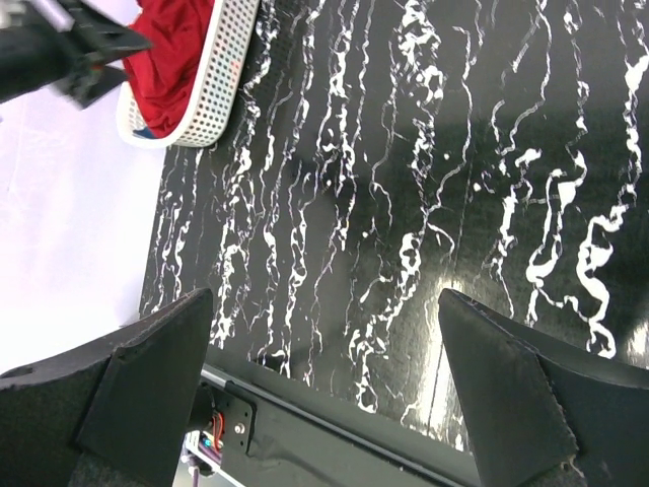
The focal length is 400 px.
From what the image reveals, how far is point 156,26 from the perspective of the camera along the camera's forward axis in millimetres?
604

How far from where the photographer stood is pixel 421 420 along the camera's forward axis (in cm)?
40.6

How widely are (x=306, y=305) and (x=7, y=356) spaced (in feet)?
1.757

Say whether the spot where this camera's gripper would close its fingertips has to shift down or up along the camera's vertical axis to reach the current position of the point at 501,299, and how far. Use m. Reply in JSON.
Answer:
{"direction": "down", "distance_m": 0.030}

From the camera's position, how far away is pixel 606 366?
0.079m

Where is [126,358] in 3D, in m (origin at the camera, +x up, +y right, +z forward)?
(-0.025, -0.045, 0.088)

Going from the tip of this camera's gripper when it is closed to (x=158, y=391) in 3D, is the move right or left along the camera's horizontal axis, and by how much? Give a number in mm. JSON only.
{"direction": "left", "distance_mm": 43}

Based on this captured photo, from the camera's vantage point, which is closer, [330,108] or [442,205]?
[442,205]

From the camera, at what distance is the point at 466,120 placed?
1.355ft

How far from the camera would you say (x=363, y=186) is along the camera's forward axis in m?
0.481

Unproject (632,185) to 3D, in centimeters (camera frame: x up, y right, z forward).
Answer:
(5.2, 25.0, 32.3)

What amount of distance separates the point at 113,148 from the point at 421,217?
605 millimetres

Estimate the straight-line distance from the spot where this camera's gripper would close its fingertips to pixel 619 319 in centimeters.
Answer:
29.4

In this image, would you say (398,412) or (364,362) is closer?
(398,412)

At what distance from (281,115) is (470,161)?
0.969 feet

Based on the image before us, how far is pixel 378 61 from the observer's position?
0.489 m

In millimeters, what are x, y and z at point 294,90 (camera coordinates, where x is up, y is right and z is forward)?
(226, -49, 570)

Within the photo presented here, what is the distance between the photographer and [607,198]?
33.2 cm

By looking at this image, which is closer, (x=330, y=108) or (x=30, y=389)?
(x=30, y=389)

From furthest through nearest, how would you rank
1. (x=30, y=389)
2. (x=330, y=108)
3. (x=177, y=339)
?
(x=330, y=108), (x=177, y=339), (x=30, y=389)

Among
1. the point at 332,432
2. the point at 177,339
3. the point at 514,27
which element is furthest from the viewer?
the point at 332,432

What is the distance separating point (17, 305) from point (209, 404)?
0.376 metres

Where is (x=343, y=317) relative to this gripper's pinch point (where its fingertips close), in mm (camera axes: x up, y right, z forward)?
(-63, 19, 328)

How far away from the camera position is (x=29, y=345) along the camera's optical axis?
0.676 meters

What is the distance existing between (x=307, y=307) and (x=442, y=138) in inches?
10.22

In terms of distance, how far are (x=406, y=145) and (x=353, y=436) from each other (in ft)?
1.114

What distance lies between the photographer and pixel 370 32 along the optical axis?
50.1 centimetres
